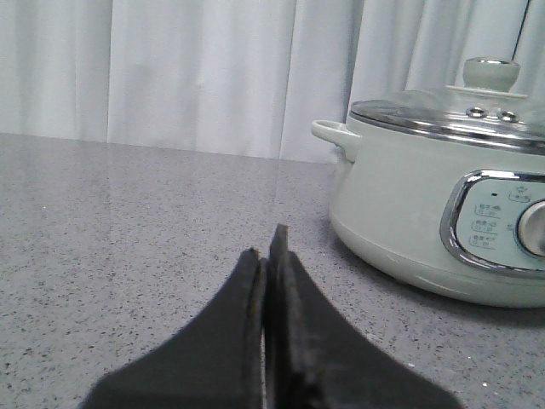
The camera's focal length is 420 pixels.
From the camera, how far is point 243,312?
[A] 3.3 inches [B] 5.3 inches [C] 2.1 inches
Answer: A
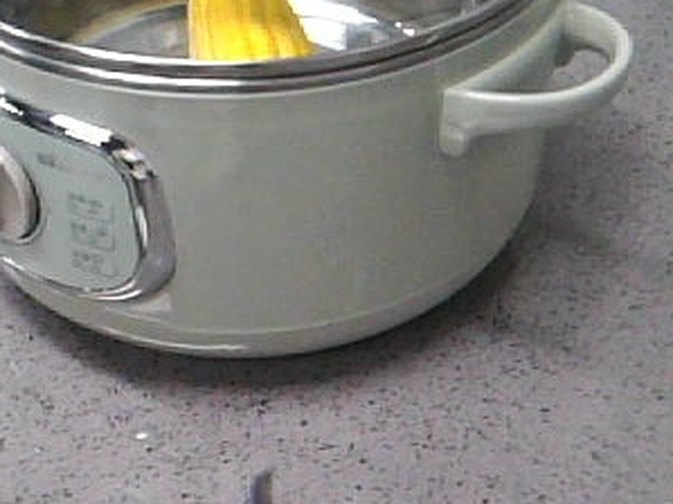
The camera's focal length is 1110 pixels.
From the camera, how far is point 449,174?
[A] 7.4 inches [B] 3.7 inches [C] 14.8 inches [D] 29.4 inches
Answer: C
